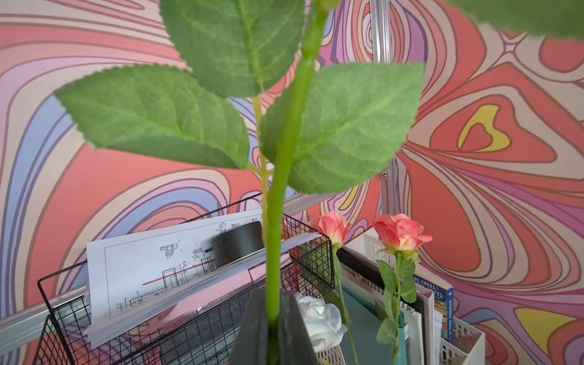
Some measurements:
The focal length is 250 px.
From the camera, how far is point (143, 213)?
0.390 meters
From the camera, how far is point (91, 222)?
0.346 meters
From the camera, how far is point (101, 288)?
0.310 meters
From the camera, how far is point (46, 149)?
0.302 meters
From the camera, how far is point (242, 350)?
0.067 meters
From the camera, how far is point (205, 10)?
0.063 meters
